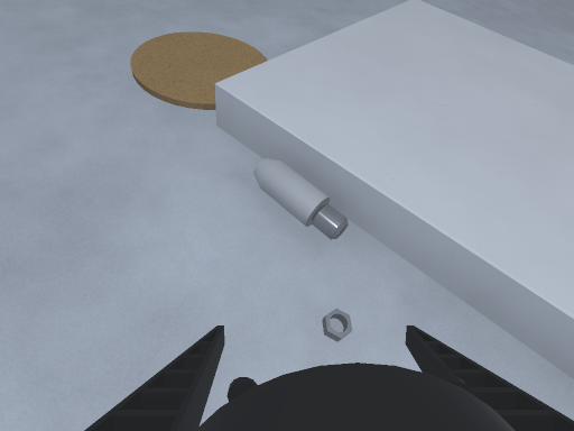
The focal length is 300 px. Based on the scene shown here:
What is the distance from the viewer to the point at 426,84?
0.615 feet

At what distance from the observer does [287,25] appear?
273mm

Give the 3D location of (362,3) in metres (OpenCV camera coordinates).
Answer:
(0.085, -0.237, 0.338)

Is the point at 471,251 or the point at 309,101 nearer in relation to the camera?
the point at 471,251

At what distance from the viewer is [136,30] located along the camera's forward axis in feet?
0.738

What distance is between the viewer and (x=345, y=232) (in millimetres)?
144

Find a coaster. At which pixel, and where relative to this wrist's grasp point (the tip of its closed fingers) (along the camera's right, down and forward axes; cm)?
(191, 66), offset (-7.4, -14.0, 9.5)

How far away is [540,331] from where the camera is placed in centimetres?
11.5

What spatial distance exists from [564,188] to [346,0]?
30.4 cm

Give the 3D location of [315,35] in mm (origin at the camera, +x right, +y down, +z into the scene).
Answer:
(26, -161, 270)

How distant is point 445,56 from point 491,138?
92 mm

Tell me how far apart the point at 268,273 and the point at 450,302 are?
0.079m

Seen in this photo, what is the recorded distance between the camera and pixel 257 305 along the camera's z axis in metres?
0.116

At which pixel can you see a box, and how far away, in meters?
(434, 155), 0.145 meters

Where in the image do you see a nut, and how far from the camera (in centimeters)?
(342, 320), 11.6 centimeters

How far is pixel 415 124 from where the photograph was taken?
0.159 meters

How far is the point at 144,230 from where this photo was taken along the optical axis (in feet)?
0.418

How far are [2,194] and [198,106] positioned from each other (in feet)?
0.336

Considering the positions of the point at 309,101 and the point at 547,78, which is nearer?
the point at 309,101

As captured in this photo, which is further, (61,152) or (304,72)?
(304,72)

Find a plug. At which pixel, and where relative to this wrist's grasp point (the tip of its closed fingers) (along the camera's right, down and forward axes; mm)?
(299,198), offset (-4, -49, 27)
